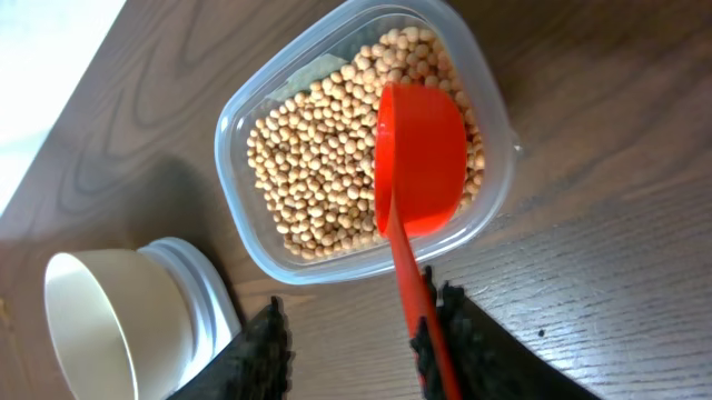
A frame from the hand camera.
Q1. Which is nearest the camera out of the bowl at (67,332) and the red scoop at (421,161)?
A1. The red scoop is closest.

Q2. How far is the spot at pixel (332,48) from me, looking through this camera in cm?
A2. Estimated at 17.7 centimeters.

Q3. Estimate depth: the beans at (323,167). Answer in cm.
A3. 21.1 centimeters from the camera.

Q4. Report the depth difference of the spot at pixel (275,218) with respect to the spot at pixel (554,202). Answer in cm.
A4. Around 3.5 centimeters deeper.

Q5. Depth to the spot at pixel (432,120), please. Answer in cm.
A5. 13.9 centimeters.

Q6. Quick one: depth of the spot at pixel (293,23) in cm?
A6. The depth is 26.5 centimeters.

